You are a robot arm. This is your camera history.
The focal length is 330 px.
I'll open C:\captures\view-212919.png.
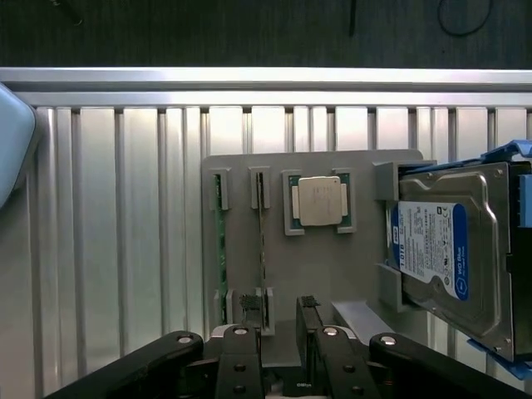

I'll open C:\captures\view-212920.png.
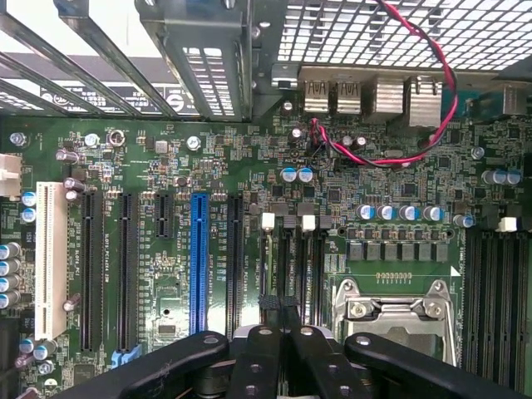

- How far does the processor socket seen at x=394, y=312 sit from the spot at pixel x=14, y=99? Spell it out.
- Twenty-three centimetres
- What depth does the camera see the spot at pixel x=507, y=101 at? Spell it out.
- Seventeen centimetres
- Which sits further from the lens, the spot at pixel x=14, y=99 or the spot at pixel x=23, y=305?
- The spot at pixel x=23, y=305
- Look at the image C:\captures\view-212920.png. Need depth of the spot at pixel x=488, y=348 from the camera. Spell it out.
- Twenty centimetres
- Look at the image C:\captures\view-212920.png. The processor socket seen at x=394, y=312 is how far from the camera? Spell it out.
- Nineteen centimetres
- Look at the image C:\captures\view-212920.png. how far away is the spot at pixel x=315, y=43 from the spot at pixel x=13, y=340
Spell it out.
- Twenty-two centimetres
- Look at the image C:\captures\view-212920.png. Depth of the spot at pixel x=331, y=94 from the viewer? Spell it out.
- Eighteen centimetres
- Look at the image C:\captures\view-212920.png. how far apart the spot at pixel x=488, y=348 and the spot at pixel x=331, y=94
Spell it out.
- Eighteen centimetres
